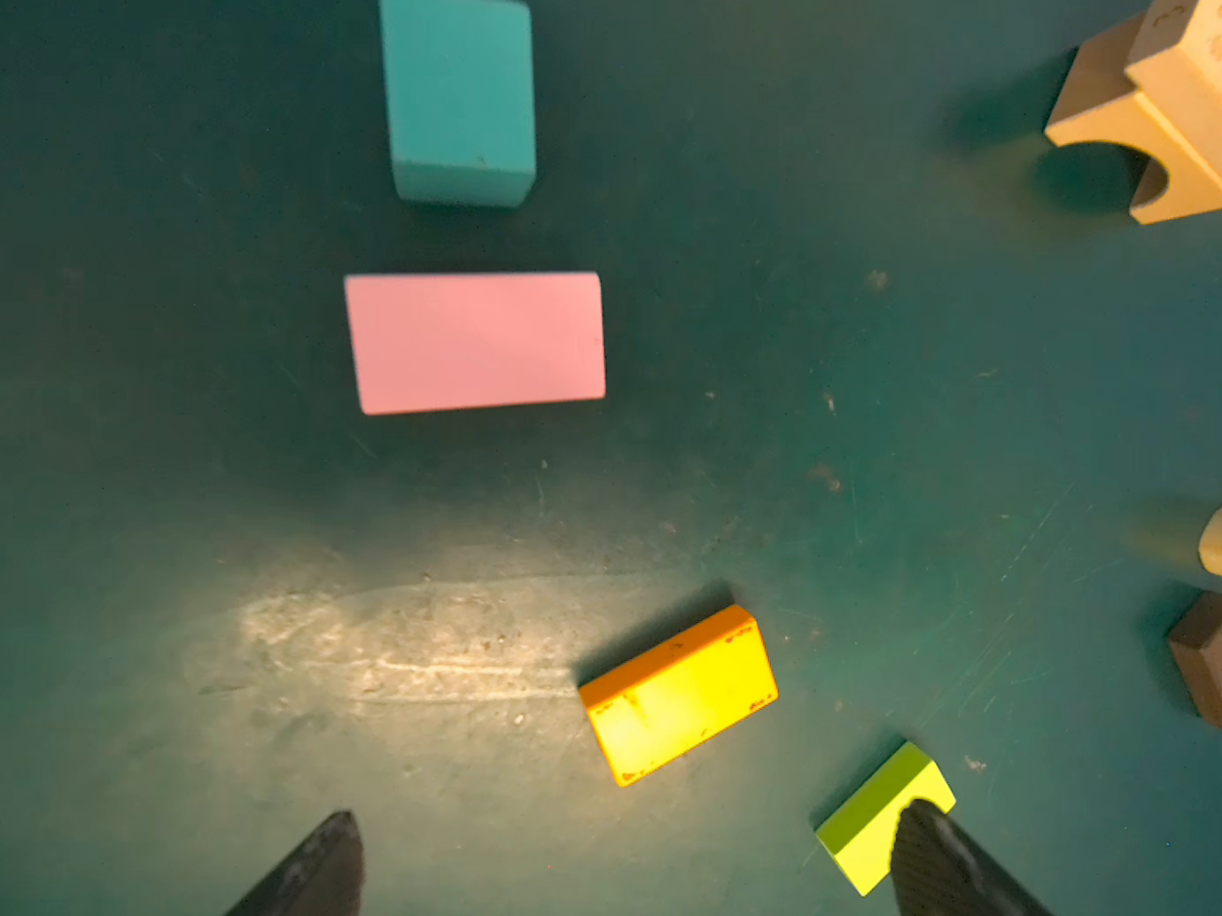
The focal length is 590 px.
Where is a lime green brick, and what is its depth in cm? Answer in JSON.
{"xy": [873, 812], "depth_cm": 21.9}
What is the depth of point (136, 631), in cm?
14.6
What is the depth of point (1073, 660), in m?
0.251
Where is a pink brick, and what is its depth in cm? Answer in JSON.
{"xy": [476, 341], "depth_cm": 14.3}
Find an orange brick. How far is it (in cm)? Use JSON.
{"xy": [678, 693], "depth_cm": 18.0}
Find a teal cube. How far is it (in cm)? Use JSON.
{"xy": [456, 90], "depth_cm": 12.0}
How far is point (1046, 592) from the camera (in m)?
0.239
